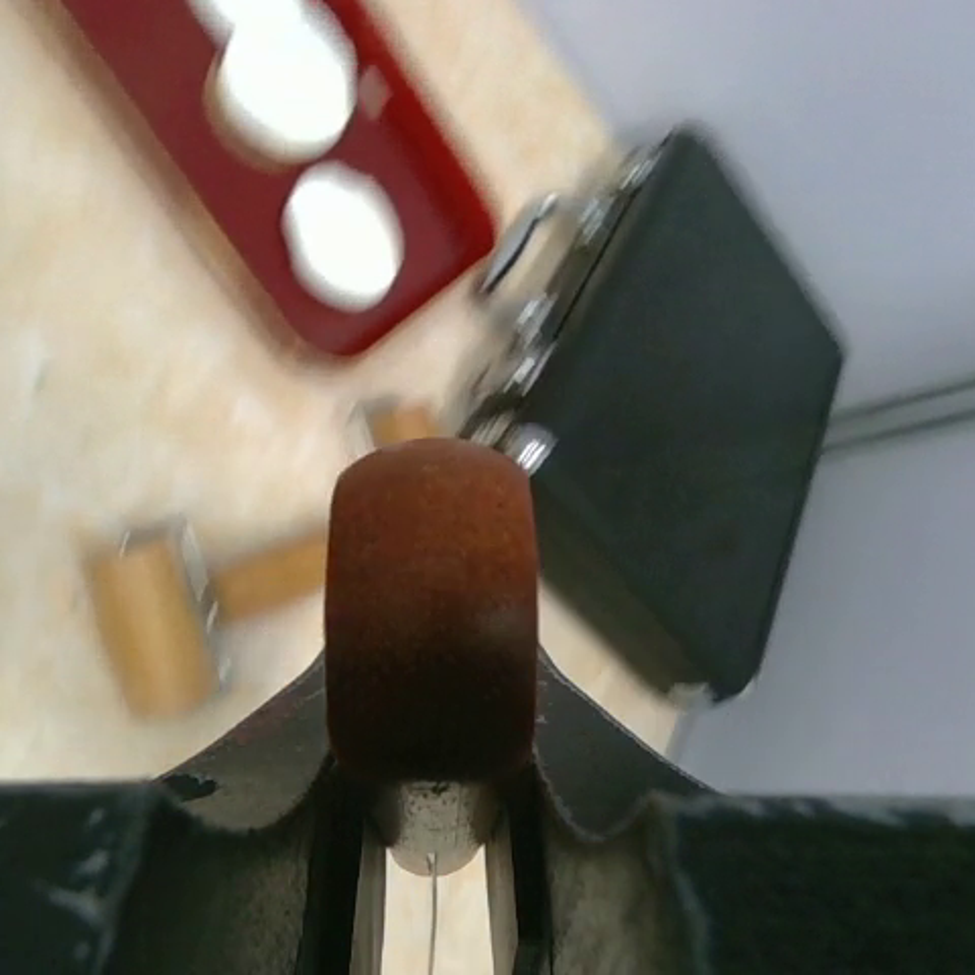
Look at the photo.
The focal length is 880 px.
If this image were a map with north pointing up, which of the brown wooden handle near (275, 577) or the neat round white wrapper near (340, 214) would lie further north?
The neat round white wrapper
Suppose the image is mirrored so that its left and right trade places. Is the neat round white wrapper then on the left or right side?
Right
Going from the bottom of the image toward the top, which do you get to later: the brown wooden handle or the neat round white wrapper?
The neat round white wrapper
